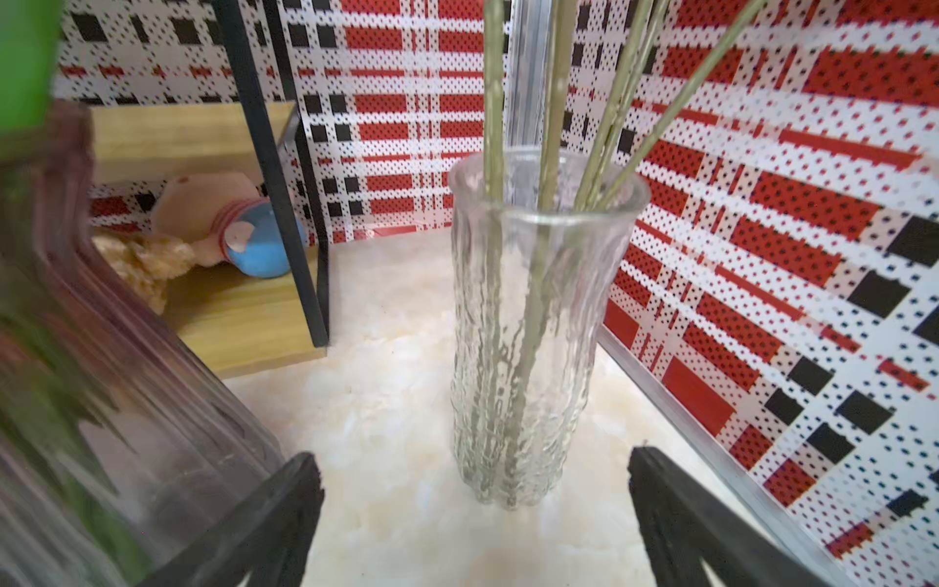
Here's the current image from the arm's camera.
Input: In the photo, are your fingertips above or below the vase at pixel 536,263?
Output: Below.
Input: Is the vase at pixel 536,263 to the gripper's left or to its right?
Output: Right.
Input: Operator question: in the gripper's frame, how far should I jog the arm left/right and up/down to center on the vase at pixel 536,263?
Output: Right by 2.1cm, up by 4.4cm.
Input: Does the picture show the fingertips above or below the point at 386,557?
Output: Above.
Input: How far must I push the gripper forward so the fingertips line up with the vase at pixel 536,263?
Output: 4.3cm.
